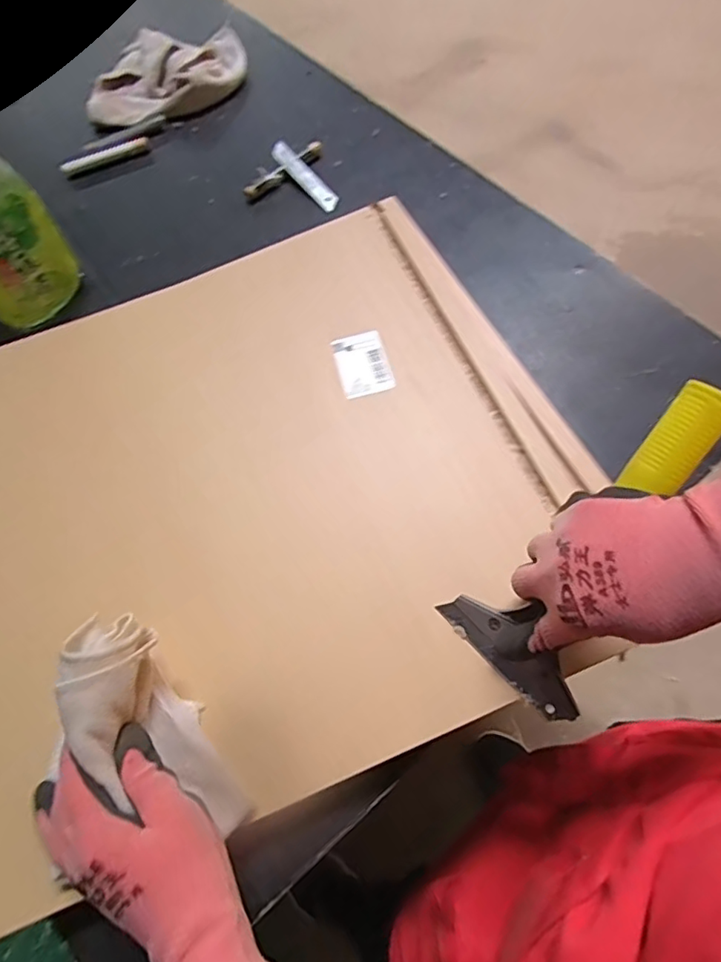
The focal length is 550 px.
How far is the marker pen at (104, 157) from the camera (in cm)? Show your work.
Opposite edges: (61, 172), (149, 143)
Physical span across the line of sight ≈ 10.7 cm
Span in the image = sqrt((149 - 61)^2 + (172 - 143)^2) = 93 px
Distance from the camera = focal length * physical span / span in the image = 550 * 10.7 / 93 = 63.3 cm
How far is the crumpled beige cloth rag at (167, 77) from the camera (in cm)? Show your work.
Opposite edges: (92, 85), (248, 59)
Physical span across the line of sight ≈ 19.1 cm
Span in the image = sqrt((248 - 92)^2 + (85 - 59)^2) = 158 px
Distance from the camera = focal length * physical span / span in the image = 550 * 19.1 / 158 = 66.5 cm
